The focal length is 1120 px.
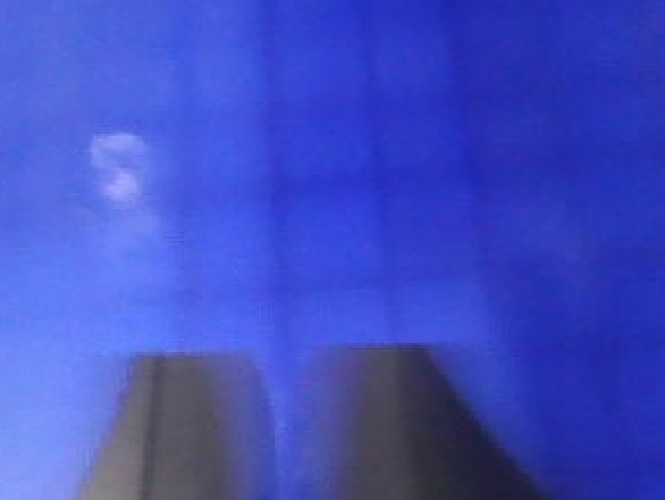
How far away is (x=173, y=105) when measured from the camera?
417 millimetres

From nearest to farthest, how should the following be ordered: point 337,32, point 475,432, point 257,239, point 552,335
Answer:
1. point 475,432
2. point 552,335
3. point 257,239
4. point 337,32

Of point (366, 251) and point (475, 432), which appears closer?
point (475, 432)

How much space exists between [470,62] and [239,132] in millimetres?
89

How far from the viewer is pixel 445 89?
408mm

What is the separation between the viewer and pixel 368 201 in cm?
39.1

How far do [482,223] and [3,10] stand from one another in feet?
0.702

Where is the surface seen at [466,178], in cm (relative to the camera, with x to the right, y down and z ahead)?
(4.6, -2.5, 39.1)

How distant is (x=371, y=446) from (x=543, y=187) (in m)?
0.309

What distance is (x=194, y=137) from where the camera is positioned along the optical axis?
1.345ft

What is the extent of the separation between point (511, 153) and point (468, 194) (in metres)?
0.022

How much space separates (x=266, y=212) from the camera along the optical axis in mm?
394

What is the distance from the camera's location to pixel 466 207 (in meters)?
0.386

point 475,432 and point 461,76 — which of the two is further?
point 461,76

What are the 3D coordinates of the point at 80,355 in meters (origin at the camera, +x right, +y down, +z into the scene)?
(-0.084, 0.035, 0.378)

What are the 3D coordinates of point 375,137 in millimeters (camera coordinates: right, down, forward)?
(16, -40, 402)

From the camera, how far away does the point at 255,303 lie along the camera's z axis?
380mm

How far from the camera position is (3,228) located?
40.2 cm

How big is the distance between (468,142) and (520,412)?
0.098 meters

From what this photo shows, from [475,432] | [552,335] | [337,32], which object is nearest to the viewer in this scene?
[475,432]

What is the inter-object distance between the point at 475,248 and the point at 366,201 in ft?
0.134

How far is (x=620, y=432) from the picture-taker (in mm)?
351
